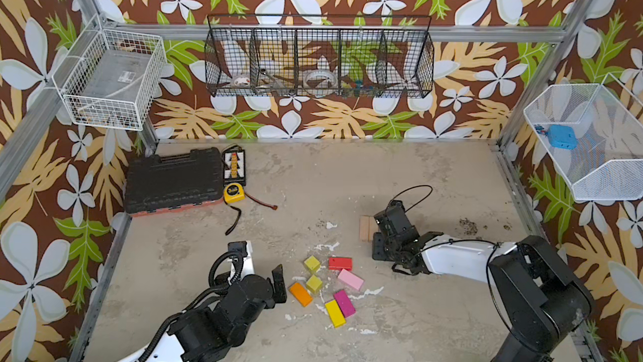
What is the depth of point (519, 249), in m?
0.536
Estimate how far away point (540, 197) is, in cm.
108.4
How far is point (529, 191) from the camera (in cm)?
114.6
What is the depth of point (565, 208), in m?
0.970
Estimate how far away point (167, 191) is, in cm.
103.6
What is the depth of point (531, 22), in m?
0.944
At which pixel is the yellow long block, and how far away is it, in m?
(335, 313), 0.866 m
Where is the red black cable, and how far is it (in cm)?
(273, 206), 106.6 cm
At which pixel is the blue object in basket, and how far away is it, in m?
(560, 135), 0.876 m
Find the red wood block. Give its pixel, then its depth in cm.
(333, 263), 94.1 cm
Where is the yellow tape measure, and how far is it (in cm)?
(234, 192), 106.7 cm
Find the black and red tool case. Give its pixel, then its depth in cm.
(154, 182), 107.1 cm
